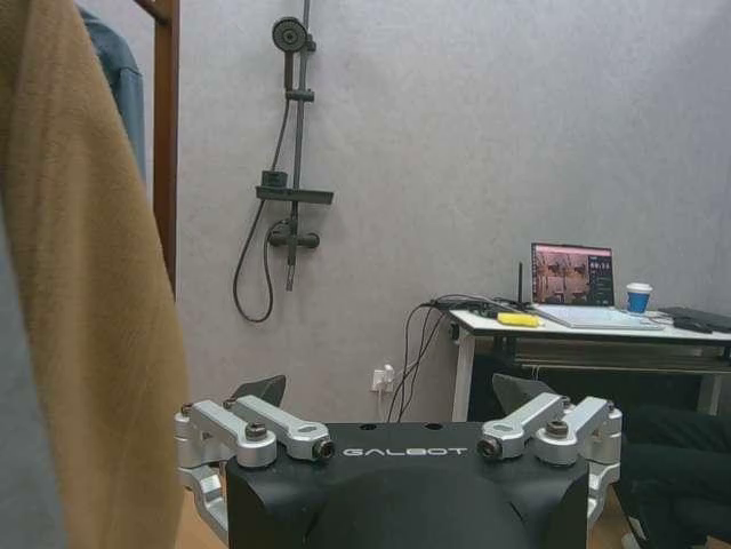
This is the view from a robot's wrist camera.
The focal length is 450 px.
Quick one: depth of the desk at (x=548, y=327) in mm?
Looks like 1379 millimeters.
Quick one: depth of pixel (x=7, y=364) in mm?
Looks like 265 millimeters.
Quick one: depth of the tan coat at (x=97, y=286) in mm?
Looks like 355 millimeters.
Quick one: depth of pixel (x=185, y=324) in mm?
Looks like 1734 millimeters.
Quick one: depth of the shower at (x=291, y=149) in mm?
Looks like 1704 millimeters.
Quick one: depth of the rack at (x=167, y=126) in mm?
Looks like 928 millimeters.
